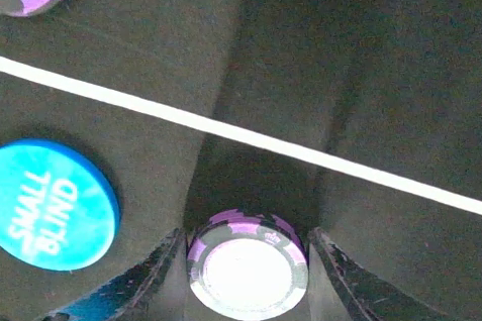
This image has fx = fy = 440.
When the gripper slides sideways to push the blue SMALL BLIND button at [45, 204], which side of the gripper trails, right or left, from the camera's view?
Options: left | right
right
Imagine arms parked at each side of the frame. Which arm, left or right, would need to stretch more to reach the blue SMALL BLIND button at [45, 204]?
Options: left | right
right
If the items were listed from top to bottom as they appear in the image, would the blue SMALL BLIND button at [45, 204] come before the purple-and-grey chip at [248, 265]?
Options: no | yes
yes
